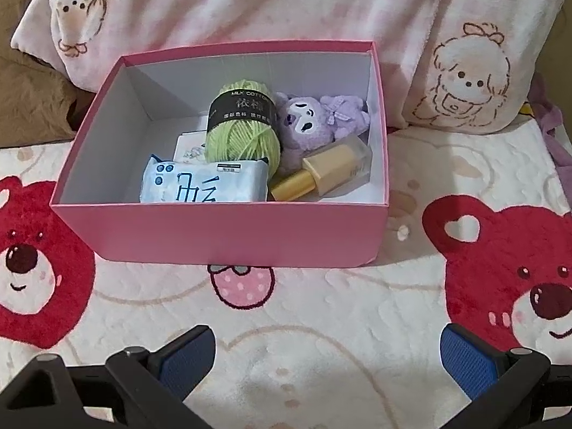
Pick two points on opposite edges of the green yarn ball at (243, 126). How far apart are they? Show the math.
Real size ≈ 6.9 cm
Edge pixels: (207, 123), (277, 130)
Size in pixels = √((277 − 207)² + (130 − 123)²) = 70 px
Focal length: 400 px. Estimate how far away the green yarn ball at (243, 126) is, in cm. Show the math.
Distance from the camera = focal length × real size / size in pixels = 400 × 6.9 / 70 = 39.4 cm
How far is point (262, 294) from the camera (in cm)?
35.5
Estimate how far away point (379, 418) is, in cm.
29.3
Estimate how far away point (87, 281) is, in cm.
35.7
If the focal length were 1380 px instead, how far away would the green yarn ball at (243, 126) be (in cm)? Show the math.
Distance from the camera = focal length × real size / size in pixels = 1380 × 6.9 / 70 = 136.0 cm
